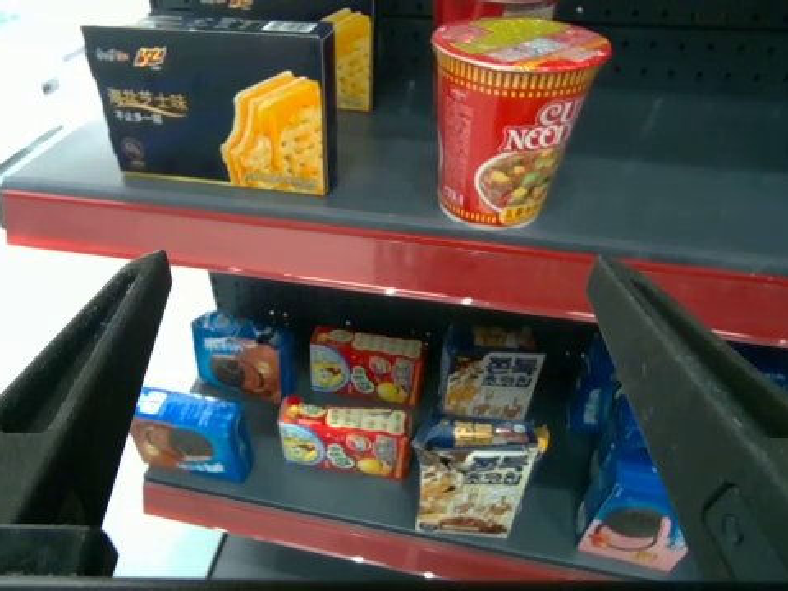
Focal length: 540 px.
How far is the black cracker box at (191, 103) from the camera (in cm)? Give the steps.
True size ≈ 14.0 cm
Opposite edges: (103, 100), (334, 108)
Size in pixels = √((334 − 103)² + (108 − 100)²) = 231 px
Depth = focal length × true size / size in pixels = 540 × 14.0 / 231 = 32.7 cm
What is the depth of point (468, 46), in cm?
26.8
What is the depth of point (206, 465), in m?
0.571
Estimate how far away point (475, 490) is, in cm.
52.5
